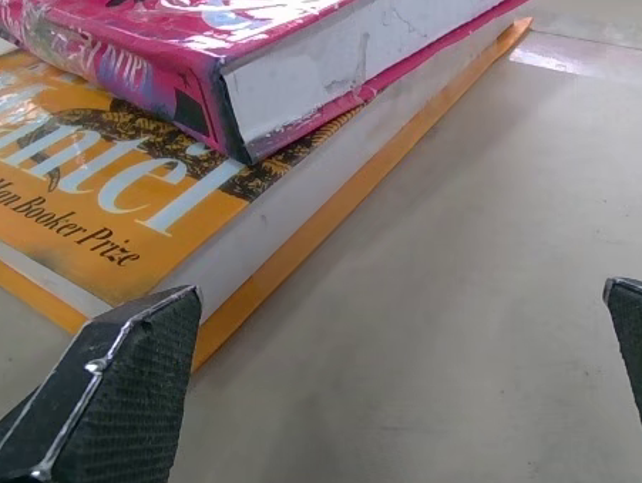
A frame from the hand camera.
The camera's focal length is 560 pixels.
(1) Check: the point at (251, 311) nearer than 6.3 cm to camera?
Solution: No
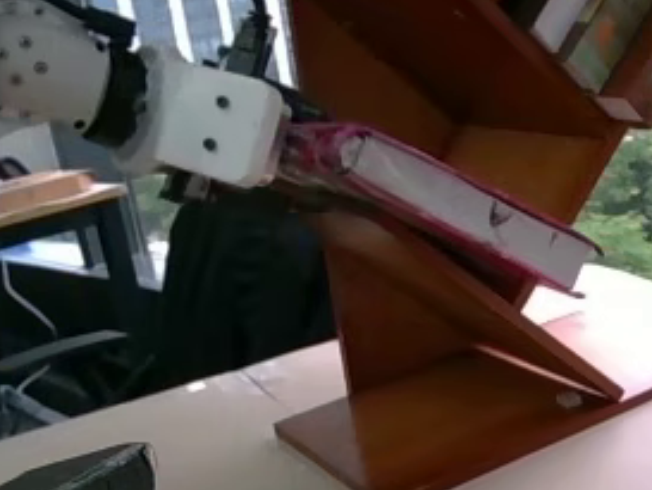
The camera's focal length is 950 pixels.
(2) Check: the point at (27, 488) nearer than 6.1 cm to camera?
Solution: No
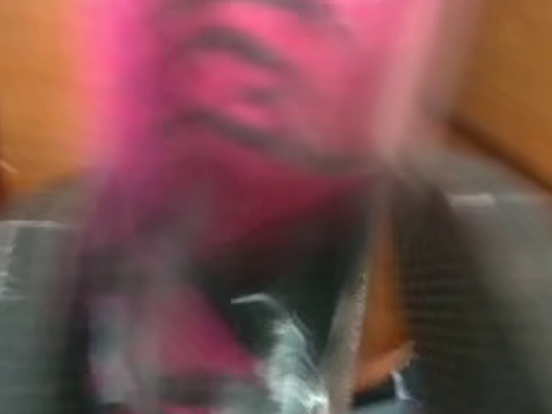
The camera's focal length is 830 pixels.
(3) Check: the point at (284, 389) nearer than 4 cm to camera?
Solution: No
